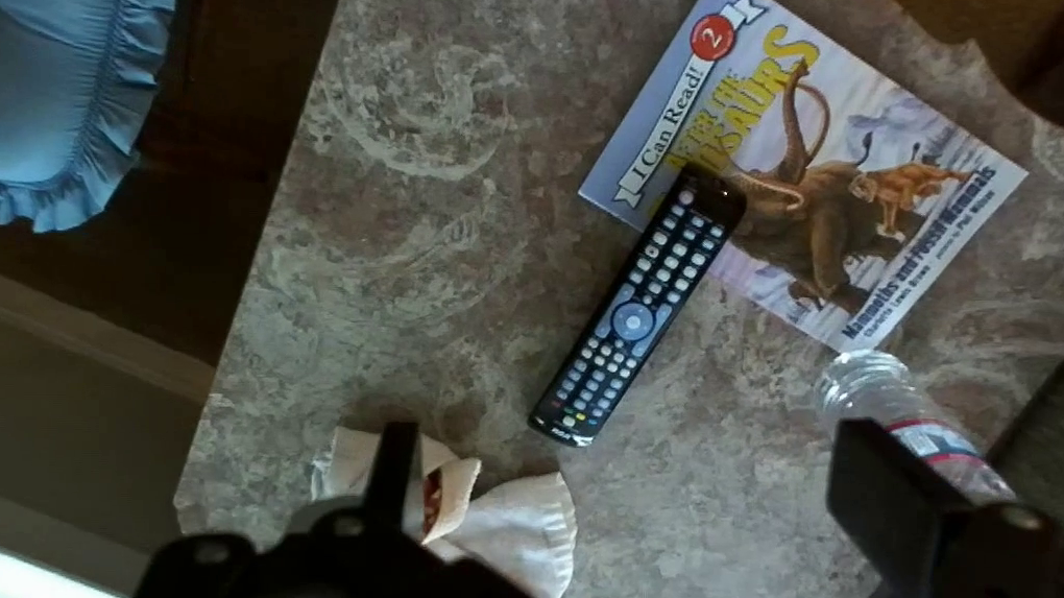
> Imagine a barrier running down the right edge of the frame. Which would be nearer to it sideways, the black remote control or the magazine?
the magazine
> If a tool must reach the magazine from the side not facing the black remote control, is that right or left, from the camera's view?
right
